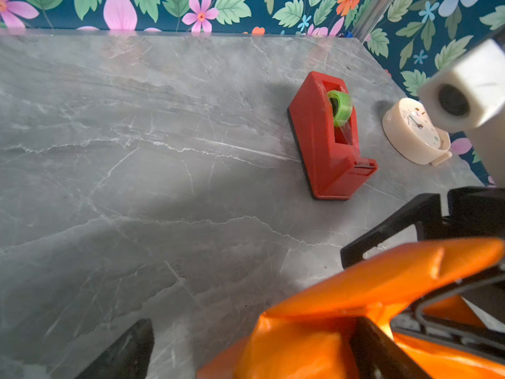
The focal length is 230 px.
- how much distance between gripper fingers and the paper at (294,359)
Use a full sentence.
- Measured at the fingertips, my distance to the paper at (294,359) is 0.019 meters.
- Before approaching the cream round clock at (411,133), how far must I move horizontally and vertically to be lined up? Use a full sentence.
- The planar move that aligns the end effector with the cream round clock at (411,133) is 0.281 meters to the right and 0.009 meters up.
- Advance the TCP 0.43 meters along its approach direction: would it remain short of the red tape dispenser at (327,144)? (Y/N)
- N.
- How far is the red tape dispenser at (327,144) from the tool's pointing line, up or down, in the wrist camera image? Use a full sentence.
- In the gripper's frame, the red tape dispenser at (327,144) sits relative to its pointing line, up or down, at 0.022 meters up.
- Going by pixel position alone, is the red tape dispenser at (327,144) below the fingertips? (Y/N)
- N.
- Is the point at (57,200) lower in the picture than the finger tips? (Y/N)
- N.
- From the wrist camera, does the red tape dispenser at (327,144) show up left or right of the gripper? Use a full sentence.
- In the photo, the red tape dispenser at (327,144) is found to the right of the gripper.
